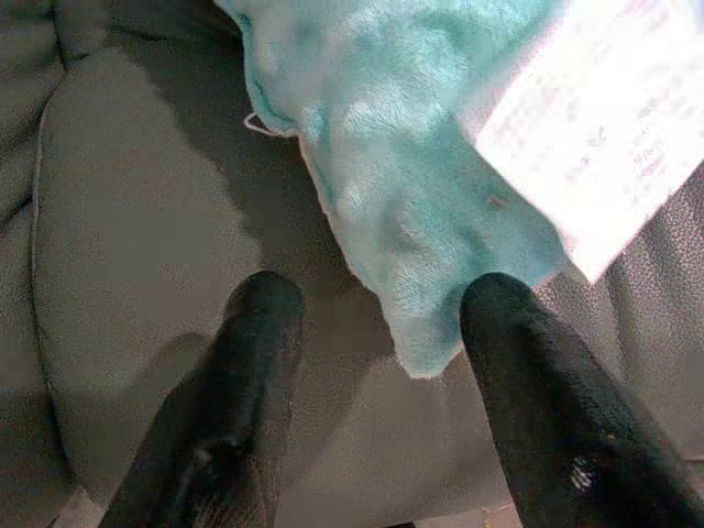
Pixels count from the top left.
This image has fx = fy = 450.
Between the point at <474, 220> and the point at <33, 244>, the greater distance from the camera belongs to the point at <33, 244>.
The distance of the point at <420, 394> from the point at <33, 244> is about 16.7 centimetres.
Measured from the camera, the point at <607, 164> is 9.9 centimetres away.
Relative to the camera, the point at <420, 394> sits at a depth of 16.4 centimetres.
The distance between the camera and the point at <237, 164> comes out to 17.4 centimetres.
Looking through the camera, the point at <309, 501> is about 17.8 centimetres away.
From the lens, the point at <352, 479> is about 17.4 centimetres away.
